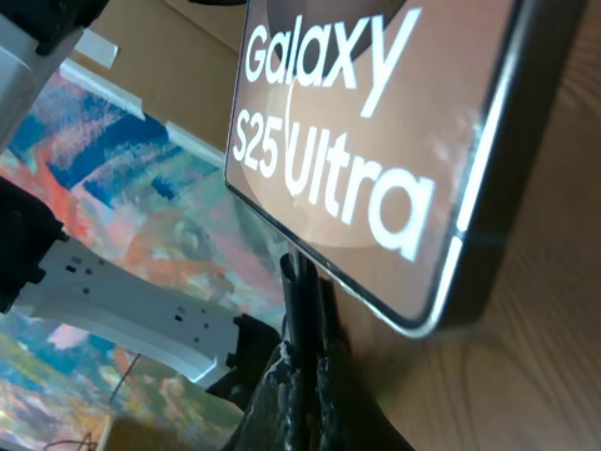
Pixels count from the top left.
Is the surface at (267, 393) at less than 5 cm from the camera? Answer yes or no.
no
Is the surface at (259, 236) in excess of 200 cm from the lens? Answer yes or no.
no
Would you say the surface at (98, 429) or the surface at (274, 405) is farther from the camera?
The surface at (98, 429) is further away.
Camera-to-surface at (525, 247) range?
I'd say 38.0 cm.
